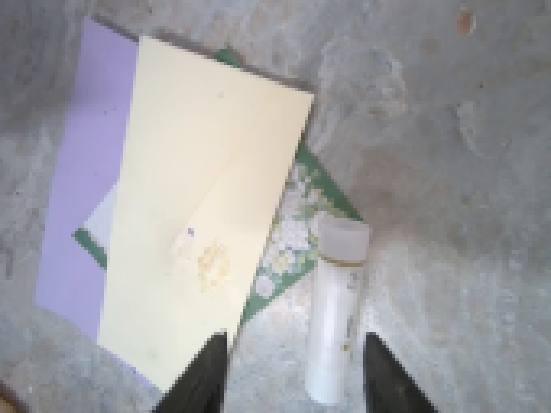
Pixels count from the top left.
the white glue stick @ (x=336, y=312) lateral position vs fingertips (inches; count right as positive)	1.0
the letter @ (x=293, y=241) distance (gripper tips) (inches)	2.6
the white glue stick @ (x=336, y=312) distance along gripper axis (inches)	1.3
